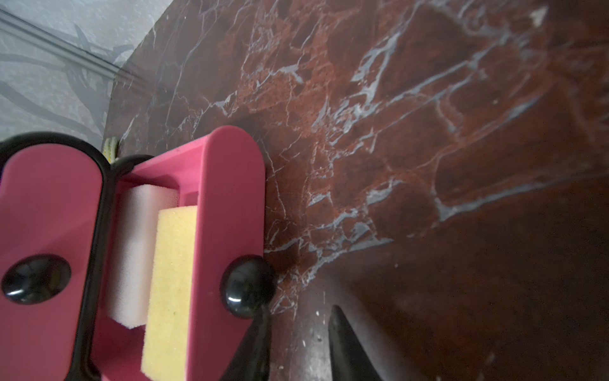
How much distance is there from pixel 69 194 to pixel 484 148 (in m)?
0.266

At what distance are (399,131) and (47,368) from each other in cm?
27.9

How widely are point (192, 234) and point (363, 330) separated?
0.116 m

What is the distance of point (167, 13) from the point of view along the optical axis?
35.8 centimetres

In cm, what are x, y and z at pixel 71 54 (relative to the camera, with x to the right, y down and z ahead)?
(-56.9, -32.3, 53.7)

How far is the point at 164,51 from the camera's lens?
1.123ft

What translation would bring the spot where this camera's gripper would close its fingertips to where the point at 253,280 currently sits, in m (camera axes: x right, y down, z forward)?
(-0.023, -0.009, 0.014)

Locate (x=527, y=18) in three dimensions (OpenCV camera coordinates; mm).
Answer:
(88, -62, 81)

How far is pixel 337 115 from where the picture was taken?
0.417 feet

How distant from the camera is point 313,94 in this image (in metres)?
0.141

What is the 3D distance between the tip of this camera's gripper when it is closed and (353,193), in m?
0.061

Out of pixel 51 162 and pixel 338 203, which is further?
pixel 51 162

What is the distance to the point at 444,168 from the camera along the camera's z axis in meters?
0.091

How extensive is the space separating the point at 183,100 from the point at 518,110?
0.306m

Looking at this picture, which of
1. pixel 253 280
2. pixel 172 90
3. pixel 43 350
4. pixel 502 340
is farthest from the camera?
pixel 172 90

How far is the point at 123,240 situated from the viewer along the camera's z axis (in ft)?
0.641

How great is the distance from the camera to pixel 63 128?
0.544 meters

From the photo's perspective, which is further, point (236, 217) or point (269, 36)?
point (269, 36)

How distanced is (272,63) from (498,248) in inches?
6.88

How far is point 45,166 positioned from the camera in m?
0.157

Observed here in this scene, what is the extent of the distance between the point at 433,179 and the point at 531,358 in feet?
0.205

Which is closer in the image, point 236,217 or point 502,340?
point 502,340

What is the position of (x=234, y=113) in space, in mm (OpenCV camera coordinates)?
(-58, -67, 195)

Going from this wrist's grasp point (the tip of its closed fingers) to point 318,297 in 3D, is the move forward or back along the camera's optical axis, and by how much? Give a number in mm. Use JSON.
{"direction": "forward", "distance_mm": 23}

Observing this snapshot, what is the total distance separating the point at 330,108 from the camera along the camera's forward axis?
0.430ft

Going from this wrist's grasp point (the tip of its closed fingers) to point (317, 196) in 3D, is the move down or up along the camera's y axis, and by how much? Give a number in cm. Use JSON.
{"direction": "up", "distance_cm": 4.8}

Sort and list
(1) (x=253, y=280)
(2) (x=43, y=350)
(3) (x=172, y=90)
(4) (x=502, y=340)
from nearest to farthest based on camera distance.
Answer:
(4) (x=502, y=340), (1) (x=253, y=280), (2) (x=43, y=350), (3) (x=172, y=90)
